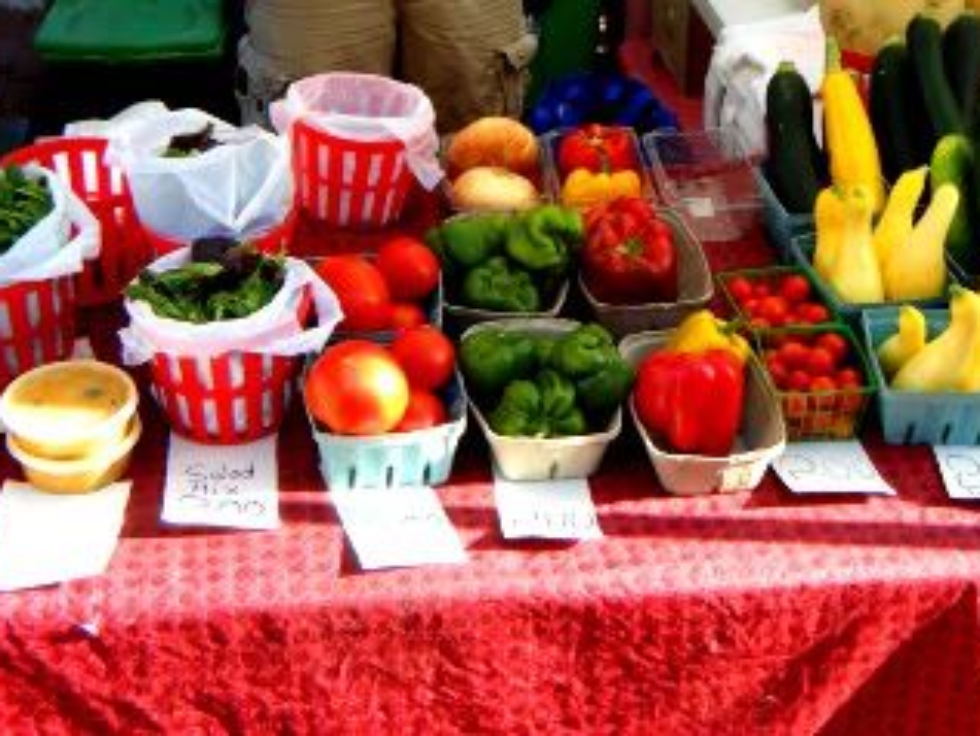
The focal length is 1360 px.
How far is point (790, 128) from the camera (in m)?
2.395
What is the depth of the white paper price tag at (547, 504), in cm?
179.4
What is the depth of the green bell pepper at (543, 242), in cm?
209.8
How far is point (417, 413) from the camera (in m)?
1.804
